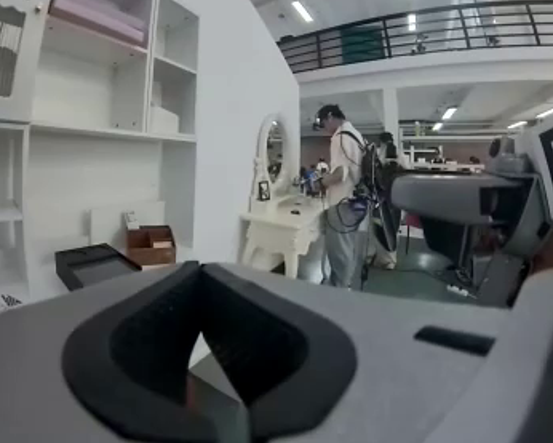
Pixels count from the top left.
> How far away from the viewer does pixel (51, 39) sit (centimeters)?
38.7 cm
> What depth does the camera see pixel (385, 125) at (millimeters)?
4102 mm
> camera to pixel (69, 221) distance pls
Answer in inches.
29.2 in
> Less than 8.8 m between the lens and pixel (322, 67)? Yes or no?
yes
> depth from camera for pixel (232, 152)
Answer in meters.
1.637 m
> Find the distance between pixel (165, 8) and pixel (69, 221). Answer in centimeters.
105.0 cm
